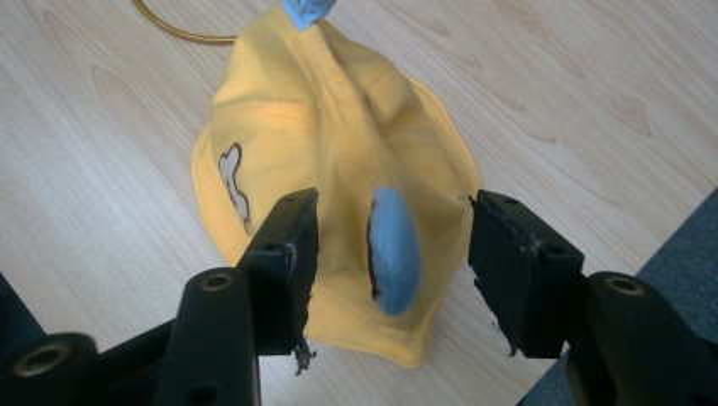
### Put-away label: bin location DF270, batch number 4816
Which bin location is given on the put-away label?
The bin location is DF270.

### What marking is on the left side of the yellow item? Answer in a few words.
A white shape with dark outline

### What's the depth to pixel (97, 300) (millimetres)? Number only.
240

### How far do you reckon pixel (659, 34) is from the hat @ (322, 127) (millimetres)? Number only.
325

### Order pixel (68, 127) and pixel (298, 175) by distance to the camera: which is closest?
pixel (298, 175)

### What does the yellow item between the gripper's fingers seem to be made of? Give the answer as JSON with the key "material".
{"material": "fabric"}

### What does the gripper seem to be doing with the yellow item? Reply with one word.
Grasping

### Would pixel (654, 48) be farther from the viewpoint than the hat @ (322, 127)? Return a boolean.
true

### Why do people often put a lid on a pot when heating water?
A lid keeps heat in, so the water boils sooner.

